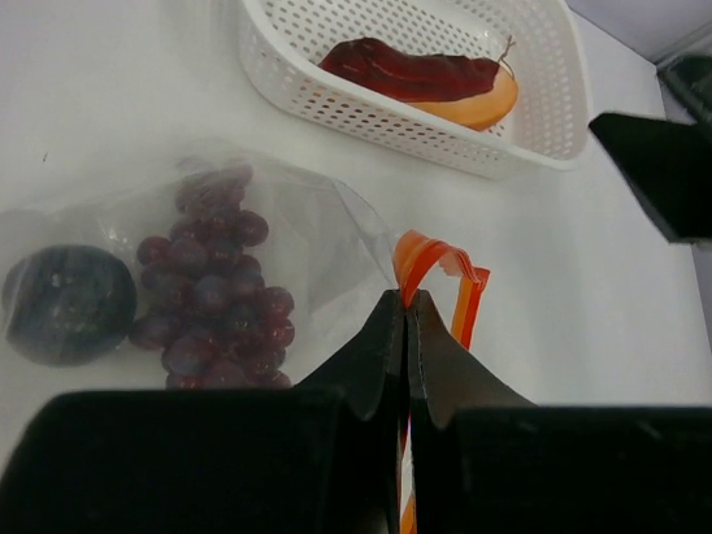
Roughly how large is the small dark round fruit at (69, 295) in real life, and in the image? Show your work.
Real span ≈ 6.7 cm
Edges: (69, 244), (69, 365)
Span in the image = 365 - 244 = 121 px
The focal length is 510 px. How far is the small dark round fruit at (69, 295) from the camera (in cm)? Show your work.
Distance from the camera = focal length × real span / span in the image = 510 × 6.7 / 121 = 28.2 cm
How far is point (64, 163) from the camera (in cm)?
30.9
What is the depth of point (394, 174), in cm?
45.0
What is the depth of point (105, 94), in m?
0.34
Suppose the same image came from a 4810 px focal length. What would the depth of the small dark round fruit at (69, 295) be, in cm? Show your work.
Distance from the camera = focal length × real span / span in the image = 4810 × 6.7 / 121 = 266.3 cm
